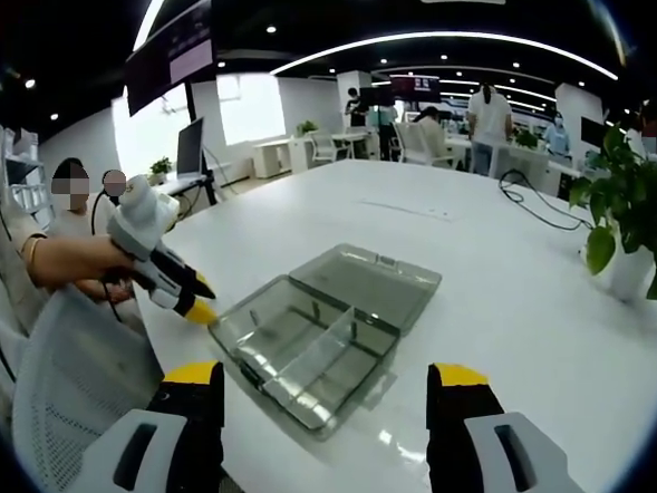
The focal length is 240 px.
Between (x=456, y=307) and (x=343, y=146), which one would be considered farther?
(x=343, y=146)

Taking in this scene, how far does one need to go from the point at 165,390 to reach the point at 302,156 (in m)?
4.04

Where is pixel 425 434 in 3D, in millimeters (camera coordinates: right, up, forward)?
(83, -156, 138)

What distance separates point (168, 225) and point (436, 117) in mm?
2409

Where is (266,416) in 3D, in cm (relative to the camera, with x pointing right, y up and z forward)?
(-5.7, -15.5, 17.0)

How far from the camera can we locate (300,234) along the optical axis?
48.7cm

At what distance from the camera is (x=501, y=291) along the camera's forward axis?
270 millimetres

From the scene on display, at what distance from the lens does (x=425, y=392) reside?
17.6cm

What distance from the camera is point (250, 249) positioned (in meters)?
0.46

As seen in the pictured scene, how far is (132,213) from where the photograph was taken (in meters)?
0.17

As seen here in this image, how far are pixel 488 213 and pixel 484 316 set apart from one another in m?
0.39

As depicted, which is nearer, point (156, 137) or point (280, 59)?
point (156, 137)

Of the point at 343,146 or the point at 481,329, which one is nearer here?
the point at 481,329

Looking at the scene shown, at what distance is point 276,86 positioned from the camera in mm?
4663

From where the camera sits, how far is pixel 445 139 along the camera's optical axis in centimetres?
185.3

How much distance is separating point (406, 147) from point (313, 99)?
177.89 inches

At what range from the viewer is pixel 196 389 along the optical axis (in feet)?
0.33

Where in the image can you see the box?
(303, 346)
